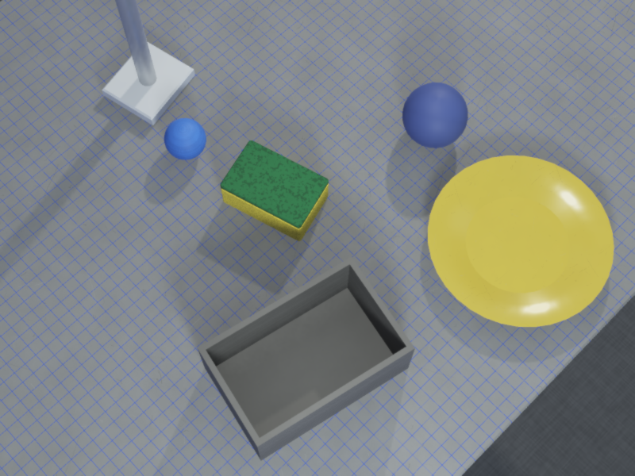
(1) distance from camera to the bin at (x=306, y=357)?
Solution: 945 mm.
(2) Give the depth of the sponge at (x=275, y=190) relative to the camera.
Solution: 973 mm.
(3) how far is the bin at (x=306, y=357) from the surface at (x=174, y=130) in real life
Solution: 263 mm.
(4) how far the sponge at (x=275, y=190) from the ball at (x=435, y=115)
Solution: 174 mm.
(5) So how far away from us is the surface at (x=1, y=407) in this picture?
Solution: 928 mm.
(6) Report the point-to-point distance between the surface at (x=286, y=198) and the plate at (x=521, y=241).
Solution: 238 mm.
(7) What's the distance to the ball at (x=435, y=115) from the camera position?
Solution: 980 mm.
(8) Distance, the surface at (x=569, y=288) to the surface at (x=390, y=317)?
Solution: 194 mm.
